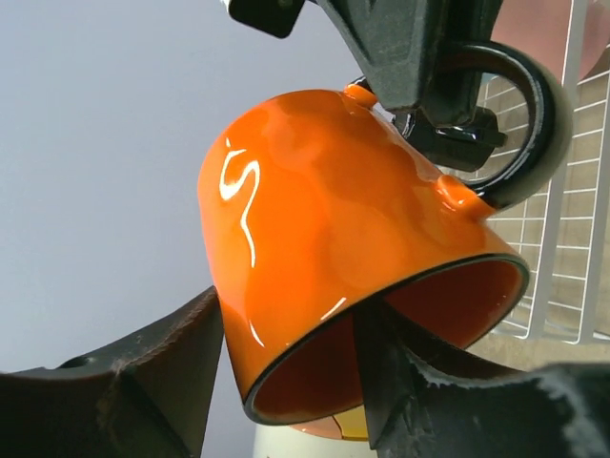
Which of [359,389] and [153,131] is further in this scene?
[153,131]

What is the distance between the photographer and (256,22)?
210mm

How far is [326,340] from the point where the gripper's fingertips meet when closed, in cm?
2.5

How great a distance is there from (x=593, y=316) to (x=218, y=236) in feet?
1.08

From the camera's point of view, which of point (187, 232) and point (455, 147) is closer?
point (455, 147)

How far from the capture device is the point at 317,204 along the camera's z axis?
3.69 inches

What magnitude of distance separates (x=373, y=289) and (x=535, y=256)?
417 mm

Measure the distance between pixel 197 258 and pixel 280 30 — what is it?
485 mm

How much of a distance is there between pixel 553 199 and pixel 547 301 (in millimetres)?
80

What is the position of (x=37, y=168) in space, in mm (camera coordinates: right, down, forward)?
(-425, -100, 572)

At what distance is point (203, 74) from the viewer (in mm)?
650

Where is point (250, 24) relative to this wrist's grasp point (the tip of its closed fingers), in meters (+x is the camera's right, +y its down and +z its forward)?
(-0.026, -0.143, 0.061)

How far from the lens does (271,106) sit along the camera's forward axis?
0.12 metres

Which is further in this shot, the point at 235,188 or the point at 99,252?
the point at 99,252

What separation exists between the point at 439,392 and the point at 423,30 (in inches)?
3.33

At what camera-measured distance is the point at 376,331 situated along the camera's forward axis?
0.333 ft

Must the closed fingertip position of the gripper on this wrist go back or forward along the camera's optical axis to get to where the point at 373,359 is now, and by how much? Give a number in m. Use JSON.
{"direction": "back", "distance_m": 0.040}

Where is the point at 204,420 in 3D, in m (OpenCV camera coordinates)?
(-0.034, 0.060, 0.117)

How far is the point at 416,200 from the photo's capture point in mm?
92

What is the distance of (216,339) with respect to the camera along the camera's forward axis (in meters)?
0.13

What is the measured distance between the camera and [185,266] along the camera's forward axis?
63.4 centimetres

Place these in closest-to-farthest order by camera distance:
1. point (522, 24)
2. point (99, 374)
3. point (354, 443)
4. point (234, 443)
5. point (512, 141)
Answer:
1. point (99, 374)
2. point (522, 24)
3. point (354, 443)
4. point (512, 141)
5. point (234, 443)

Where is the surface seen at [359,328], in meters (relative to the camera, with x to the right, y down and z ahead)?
(0.018, 0.035, 0.133)

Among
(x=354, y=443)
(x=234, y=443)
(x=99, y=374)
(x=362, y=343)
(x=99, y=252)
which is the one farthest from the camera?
(x=234, y=443)

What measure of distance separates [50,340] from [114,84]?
0.42 metres

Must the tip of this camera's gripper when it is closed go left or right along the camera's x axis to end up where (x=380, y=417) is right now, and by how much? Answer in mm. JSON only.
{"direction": "right", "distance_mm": 27}

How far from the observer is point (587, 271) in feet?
1.00
